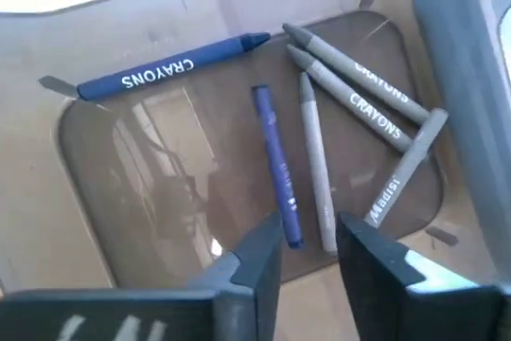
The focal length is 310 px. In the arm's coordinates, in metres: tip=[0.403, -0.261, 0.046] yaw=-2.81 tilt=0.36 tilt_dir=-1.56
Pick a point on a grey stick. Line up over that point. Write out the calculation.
Grey stick: at (325, 211)
Spot straight below the gripper: (294, 206)
Error right in the image ≈ 0.014 m
Error up in the image ≈ -0.003 m
Image right, in the arm's axes = (cos(yaw), sin(yaw)) = (cos(-2.81), sin(-2.81)) = (-0.946, -0.326)
Image up, in the arm's axes = (-sin(yaw), cos(yaw)) = (0.326, -0.946)
Move = error right × image right + error up × image up = 0.014 × (-0.946, -0.326) + (-0.003) × (0.326, -0.946) = (-0.014, -0.002) m
Goal = tip + move = (0.403, -0.261) + (-0.014, -0.002) = (0.389, -0.263) m
Distance to move = √((-0.014)² + (-0.002)²) = 0.014 m
Lined up before moving (within 0.02 m)? 0.014 < 0.02, so yes
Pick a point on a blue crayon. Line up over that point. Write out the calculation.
Blue crayon: at (163, 69)
Spot straight below the gripper: (294, 206)
Error right in the image ≈ -0.060 m
Error up in the image ≈ 0.062 m
Image right, in the arm's axes = (cos(yaw), sin(yaw)) = (cos(-2.81), sin(-2.81)) = (-0.946, -0.326)
Image up, in the arm's axes = (-sin(yaw), cos(yaw)) = (0.326, -0.946)
Move = error right × image right + error up × image up = -0.060 × (-0.946, -0.326) + 0.062 × (0.326, -0.946) = (0.077, -0.039) m
Goal = tip + move = (0.403, -0.261) + (0.077, -0.039) = (0.480, -0.300) m
Distance to move = √(0.077² + (-0.039)²) = 0.086 m
Lined up before moving (within 0.02 m)? 0.086 ≥ 0.02, so no
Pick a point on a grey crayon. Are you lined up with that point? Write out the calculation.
Grey crayon: at (329, 55)
Spot straight below the gripper: (294, 206)
Error right in the image ≈ 0.015 m
Error up in the image ≈ 0.072 m
Image right, in the arm's axes = (cos(yaw), sin(yaw)) = (cos(-2.81), sin(-2.81)) = (-0.946, -0.326)
Image up, in the arm's axes = (-sin(yaw), cos(yaw)) = (0.326, -0.946)
Move = error right × image right + error up × image up = 0.015 × (-0.946, -0.326) + 0.072 × (0.326, -0.946) = (0.009, -0.073) m
Goal = tip + move = (0.403, -0.261) + (0.009, -0.073) = (0.412, -0.334) m
Distance to move = √(0.009² + (-0.073)²) = 0.074 m
Lined up (within 0.02 m)? 0.074 ≥ 0.02, so no
